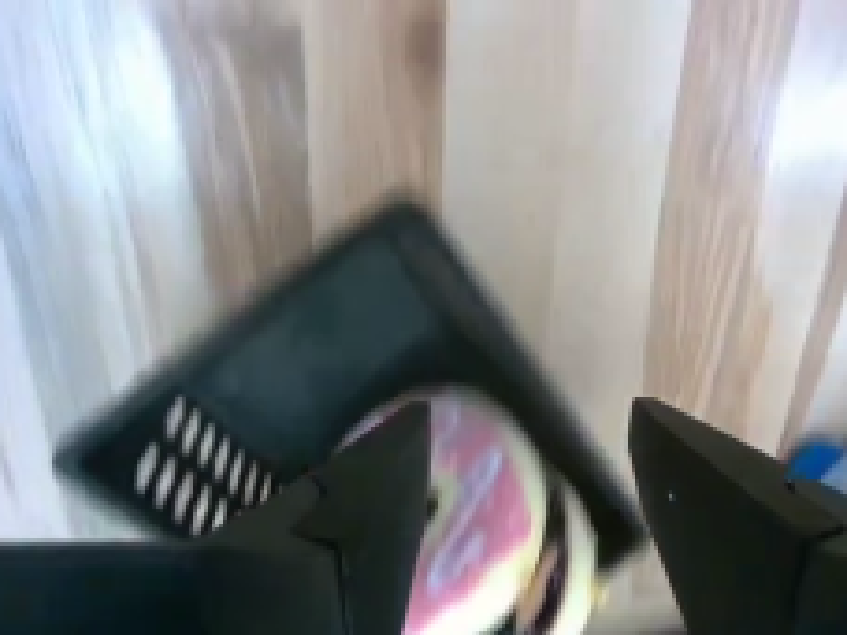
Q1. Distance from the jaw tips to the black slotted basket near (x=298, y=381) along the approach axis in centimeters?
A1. Something like 8.6 centimetres.

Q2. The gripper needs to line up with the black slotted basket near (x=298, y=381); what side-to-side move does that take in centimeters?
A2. Estimate: 7.6 centimetres to the left.

